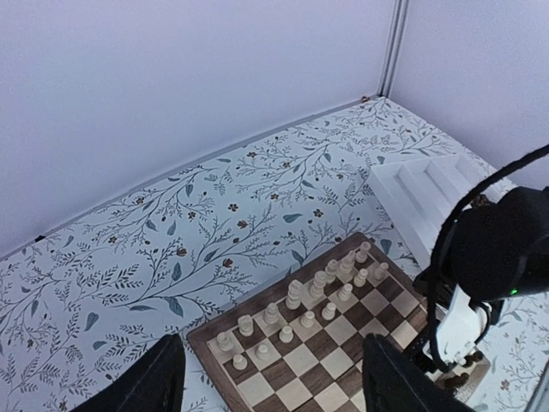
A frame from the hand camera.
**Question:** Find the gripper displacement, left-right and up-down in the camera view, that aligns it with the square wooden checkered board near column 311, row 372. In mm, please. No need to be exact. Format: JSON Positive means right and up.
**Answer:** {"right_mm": 43, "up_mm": -209}

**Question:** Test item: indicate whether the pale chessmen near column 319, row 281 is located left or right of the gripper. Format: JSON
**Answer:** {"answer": "right"}

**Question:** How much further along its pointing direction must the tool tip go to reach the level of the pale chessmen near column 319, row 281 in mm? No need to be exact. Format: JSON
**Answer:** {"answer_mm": 191}

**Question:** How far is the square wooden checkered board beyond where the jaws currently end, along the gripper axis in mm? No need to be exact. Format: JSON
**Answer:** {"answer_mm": 116}

